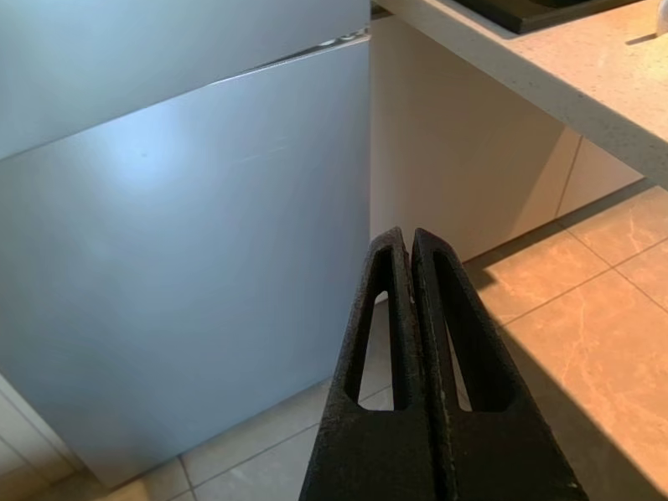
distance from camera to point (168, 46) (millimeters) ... 621
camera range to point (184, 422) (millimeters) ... 1087
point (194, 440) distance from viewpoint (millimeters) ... 1142
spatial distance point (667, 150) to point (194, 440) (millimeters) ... 1024
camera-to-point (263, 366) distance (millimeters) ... 1090
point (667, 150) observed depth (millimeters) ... 443
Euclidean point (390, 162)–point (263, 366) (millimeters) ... 472
